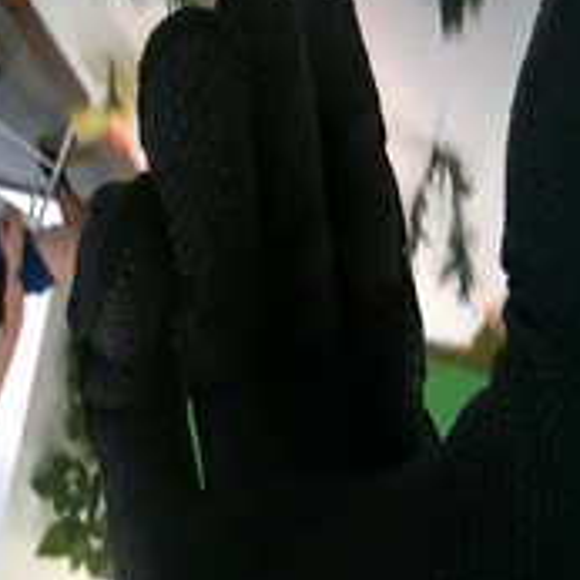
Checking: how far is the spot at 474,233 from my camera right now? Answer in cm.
25.5 cm

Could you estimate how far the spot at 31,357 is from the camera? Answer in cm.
258.8 cm

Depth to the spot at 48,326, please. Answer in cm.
265.2 cm

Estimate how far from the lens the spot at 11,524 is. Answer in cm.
249.8 cm

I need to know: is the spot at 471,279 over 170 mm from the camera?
yes

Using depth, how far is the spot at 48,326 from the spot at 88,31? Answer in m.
2.907 m

